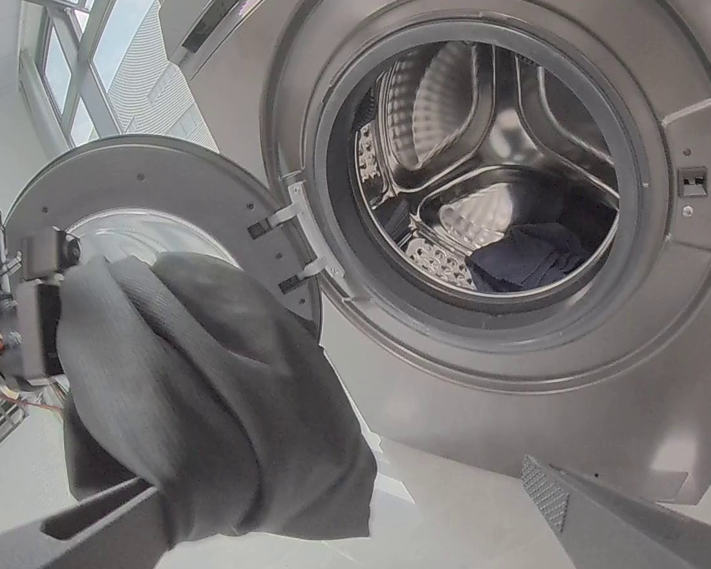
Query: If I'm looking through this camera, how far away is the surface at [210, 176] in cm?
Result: About 34.0 cm.
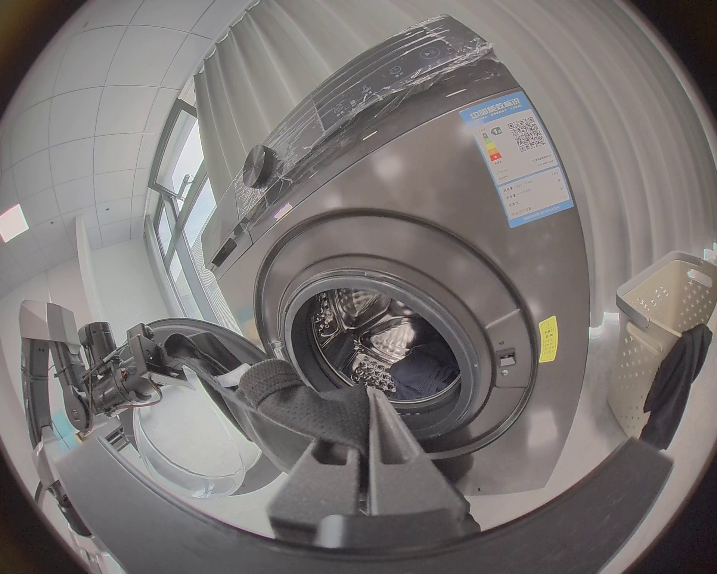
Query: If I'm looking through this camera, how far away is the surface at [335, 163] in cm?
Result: About 17.8 cm.
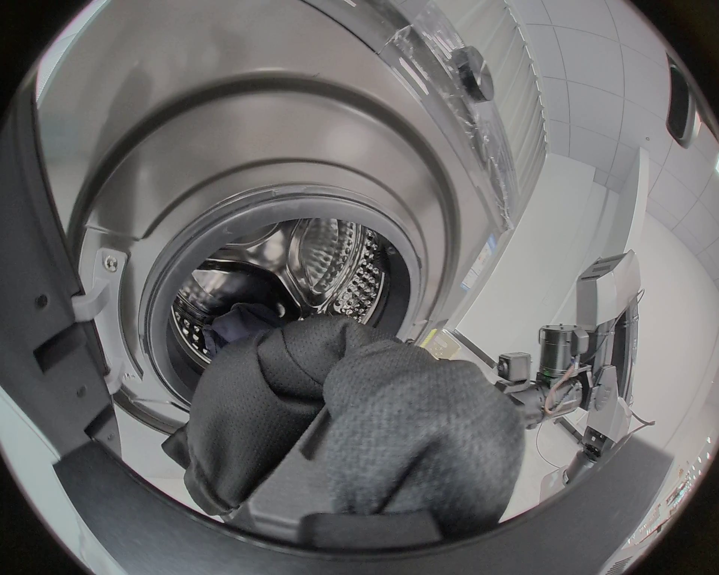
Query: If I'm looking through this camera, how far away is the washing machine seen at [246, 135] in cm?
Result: About 8.5 cm.
